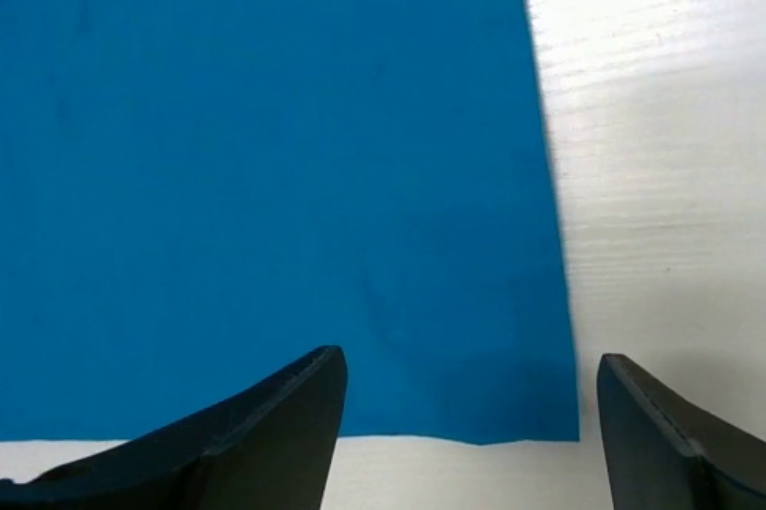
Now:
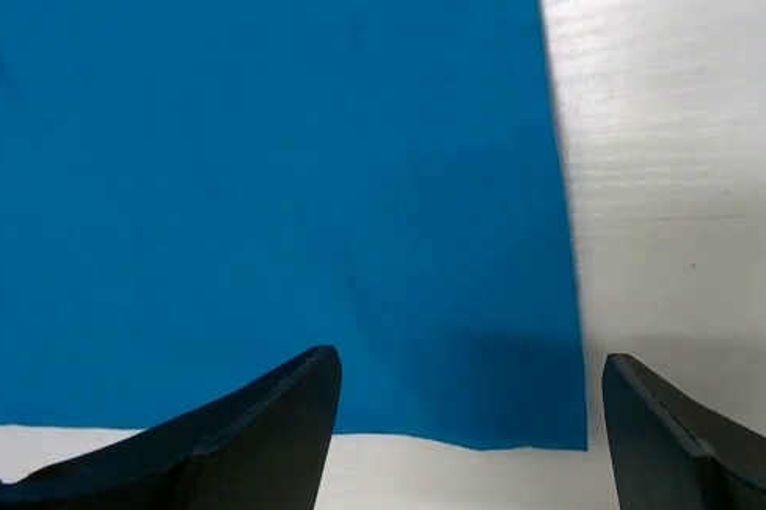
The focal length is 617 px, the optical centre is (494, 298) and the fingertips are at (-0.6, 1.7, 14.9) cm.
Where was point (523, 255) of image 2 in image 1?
[521, 276]
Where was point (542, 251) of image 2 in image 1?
[538, 273]
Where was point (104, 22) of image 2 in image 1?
[156, 60]
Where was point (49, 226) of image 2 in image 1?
[92, 245]
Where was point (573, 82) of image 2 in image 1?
[563, 115]
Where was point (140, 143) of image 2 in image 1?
[181, 170]
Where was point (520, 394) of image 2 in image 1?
[520, 396]
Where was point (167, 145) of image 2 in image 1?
[205, 172]
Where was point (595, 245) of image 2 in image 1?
[585, 267]
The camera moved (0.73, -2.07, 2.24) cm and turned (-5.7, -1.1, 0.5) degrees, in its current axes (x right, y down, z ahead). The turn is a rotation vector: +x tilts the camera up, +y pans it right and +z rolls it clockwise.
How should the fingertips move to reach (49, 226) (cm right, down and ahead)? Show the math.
Match in image 1: (92, 245)
Lens distortion: small
Without the rotation = (92, 245) rotated by (5.7, 1.1, -0.5) degrees = (103, 187)
Disparity in x = 103 − 49 = 54 px
Pixels from centre = 103 − 494 = -391 px
Depth = (focal length × move right − pixels from centre × move ahead) ÷ disparity = (617 × 0.73 − (-391) × 2.24) ÷ 54 = (450.41 − (-875.84)) ÷ 54 = 1326.25 ÷ 54 = 24.6 cm
Right of the camera ≈ -18.0 cm
Down from the camera ≈ -2.9 cm
From the fingertips = (right, down, depth) − fingertips = (-18.0, -2.9, 24.6) − (-0.6, 1.7, 14.9) = (-17.4, -4.6, 9.7) cm
Between the fingers? no
